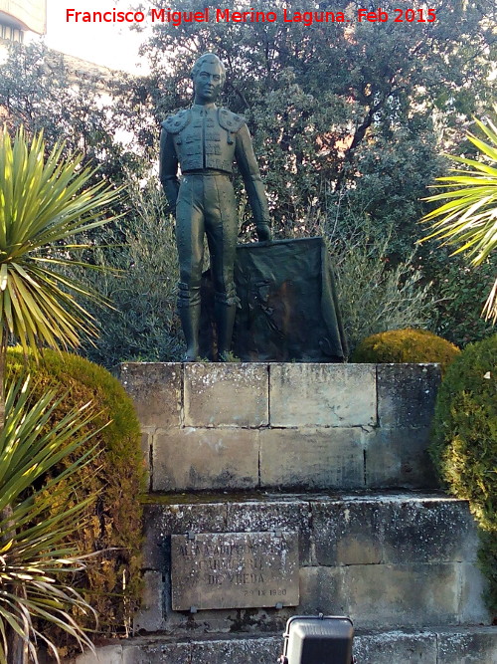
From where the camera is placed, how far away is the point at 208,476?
5.19 metres

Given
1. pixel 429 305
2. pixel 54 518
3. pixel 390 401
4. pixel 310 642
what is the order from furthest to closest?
1. pixel 429 305
2. pixel 390 401
3. pixel 54 518
4. pixel 310 642

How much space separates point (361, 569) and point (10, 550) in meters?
2.22

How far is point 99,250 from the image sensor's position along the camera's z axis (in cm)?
1047

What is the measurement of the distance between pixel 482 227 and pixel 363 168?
7678 mm

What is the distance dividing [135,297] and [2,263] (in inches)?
283

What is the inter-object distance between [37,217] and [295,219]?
9207 mm

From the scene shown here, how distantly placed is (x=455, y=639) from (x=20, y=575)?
2644 millimetres

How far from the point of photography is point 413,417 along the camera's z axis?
18.0ft

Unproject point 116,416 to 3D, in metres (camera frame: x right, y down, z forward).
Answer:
(-0.76, 0.49, 4.27)

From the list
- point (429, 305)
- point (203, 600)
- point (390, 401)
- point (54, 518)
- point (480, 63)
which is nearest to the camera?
point (54, 518)

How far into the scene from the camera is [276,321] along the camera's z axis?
20.1 feet

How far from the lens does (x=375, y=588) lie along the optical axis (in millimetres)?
4562

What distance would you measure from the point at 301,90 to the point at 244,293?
23.7 ft

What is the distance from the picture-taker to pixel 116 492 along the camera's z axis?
13.4ft

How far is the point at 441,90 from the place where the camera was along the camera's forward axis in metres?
13.1

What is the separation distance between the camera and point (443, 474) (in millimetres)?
4965

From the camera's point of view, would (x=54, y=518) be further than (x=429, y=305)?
No

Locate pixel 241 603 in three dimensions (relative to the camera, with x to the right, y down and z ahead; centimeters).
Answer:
(-4, 162, 438)

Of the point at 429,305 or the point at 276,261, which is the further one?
the point at 429,305

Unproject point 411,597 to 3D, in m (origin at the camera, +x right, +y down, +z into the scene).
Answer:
(1.01, 1.66, 4.59)

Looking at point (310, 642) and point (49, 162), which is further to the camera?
point (49, 162)

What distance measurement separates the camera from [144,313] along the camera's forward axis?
416 inches
